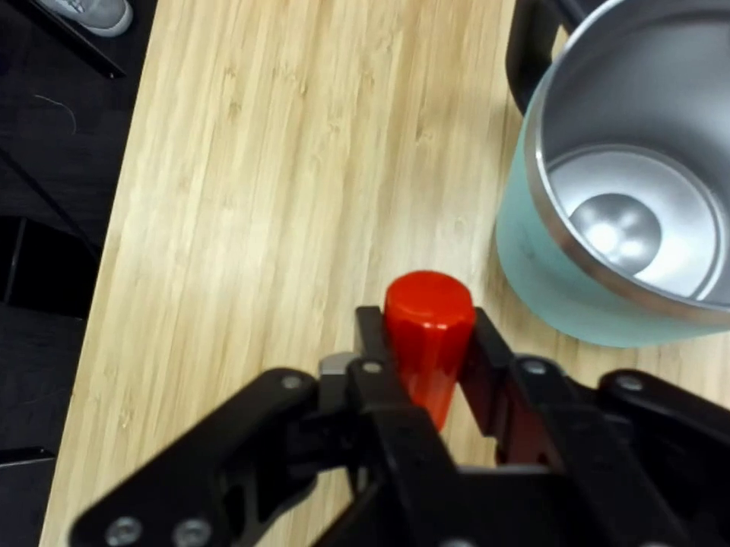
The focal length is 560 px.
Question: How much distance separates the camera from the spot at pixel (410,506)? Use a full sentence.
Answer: Looking through the camera, the spot at pixel (410,506) is about 7.7 centimetres away.

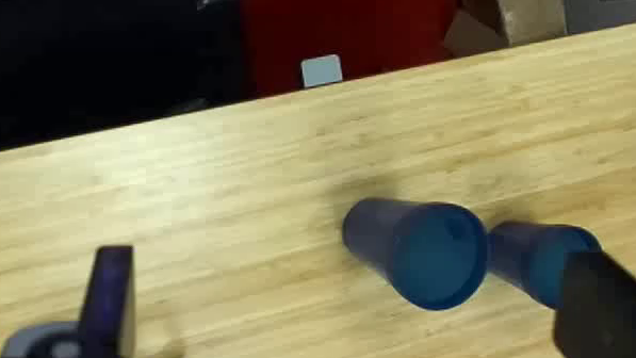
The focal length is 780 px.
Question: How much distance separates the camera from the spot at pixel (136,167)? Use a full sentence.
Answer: Looking through the camera, the spot at pixel (136,167) is about 64.0 centimetres away.

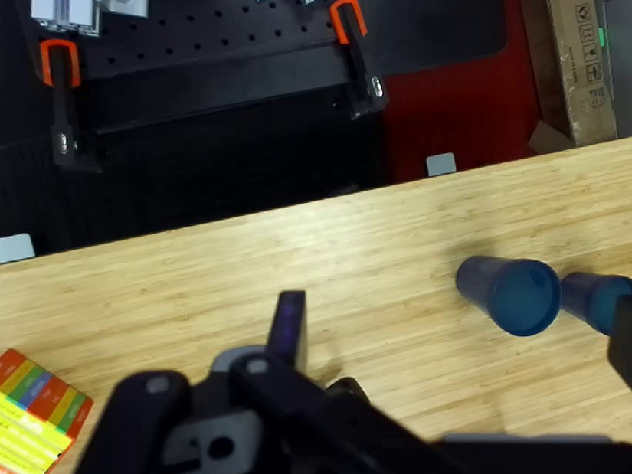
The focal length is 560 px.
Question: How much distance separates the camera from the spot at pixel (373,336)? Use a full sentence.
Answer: Looking through the camera, the spot at pixel (373,336) is about 68.6 centimetres away.

